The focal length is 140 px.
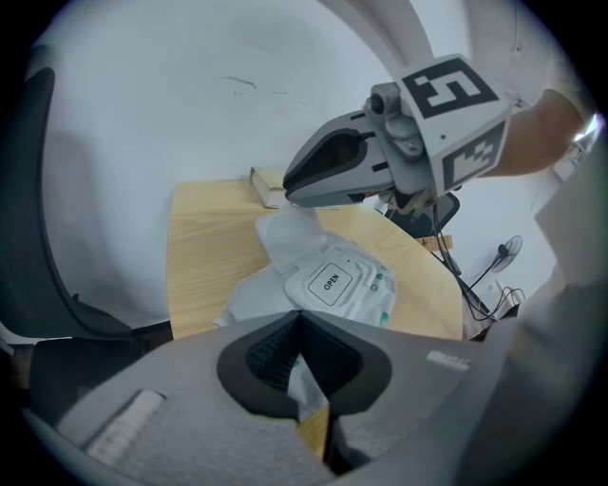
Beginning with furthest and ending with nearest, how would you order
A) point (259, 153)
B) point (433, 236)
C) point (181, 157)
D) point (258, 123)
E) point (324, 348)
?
point (433, 236) > point (259, 153) > point (258, 123) > point (181, 157) > point (324, 348)

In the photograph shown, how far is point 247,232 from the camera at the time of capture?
0.715 ft

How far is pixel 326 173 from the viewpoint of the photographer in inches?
4.87

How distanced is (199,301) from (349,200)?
0.177m

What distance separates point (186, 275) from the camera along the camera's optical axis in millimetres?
131

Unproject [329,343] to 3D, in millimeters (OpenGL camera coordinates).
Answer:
(14, -54, -66)

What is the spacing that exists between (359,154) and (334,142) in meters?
0.037

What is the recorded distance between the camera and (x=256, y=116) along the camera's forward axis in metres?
0.282

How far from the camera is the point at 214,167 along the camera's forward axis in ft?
1.016

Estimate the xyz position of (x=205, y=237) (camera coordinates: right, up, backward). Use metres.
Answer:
(-0.138, 0.005, -0.181)

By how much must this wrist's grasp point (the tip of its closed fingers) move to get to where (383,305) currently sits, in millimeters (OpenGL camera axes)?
(70, -9, -12)

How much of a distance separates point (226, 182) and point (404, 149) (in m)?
0.382

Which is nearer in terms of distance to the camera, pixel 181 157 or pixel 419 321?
pixel 419 321

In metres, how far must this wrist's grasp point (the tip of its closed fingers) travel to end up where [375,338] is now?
0.060

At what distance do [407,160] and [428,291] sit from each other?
11.33 inches

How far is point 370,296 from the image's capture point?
126mm

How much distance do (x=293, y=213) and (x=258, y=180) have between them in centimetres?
21.6

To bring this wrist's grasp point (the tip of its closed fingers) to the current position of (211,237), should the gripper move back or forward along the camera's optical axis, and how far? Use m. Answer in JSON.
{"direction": "forward", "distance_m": 0.074}

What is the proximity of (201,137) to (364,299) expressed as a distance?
43.2 centimetres

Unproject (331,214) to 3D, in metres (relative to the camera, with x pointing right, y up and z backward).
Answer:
(0.070, 0.067, -0.355)

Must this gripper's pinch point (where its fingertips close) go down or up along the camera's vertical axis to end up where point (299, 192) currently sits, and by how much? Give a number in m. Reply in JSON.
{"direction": "up", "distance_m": 0.102}

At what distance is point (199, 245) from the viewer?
0.551 feet

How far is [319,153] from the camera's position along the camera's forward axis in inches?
5.49

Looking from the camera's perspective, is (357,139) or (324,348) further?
(357,139)

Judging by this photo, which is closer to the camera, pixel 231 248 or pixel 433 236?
pixel 231 248

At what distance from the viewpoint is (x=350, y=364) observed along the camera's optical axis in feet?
0.170

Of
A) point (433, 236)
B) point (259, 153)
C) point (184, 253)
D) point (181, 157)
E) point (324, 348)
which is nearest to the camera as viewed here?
point (324, 348)
